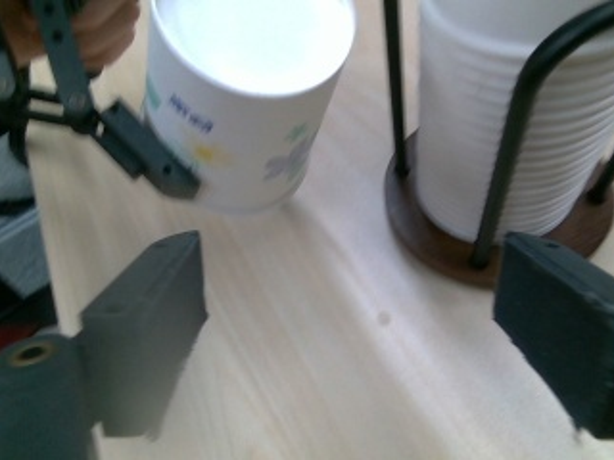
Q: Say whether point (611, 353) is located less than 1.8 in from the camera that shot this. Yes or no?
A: No
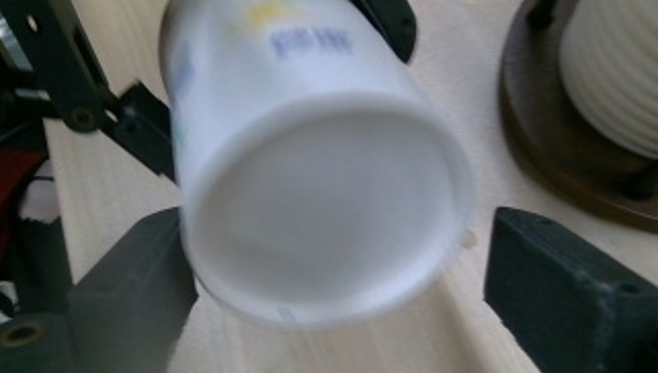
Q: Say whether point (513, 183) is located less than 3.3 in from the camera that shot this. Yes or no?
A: No
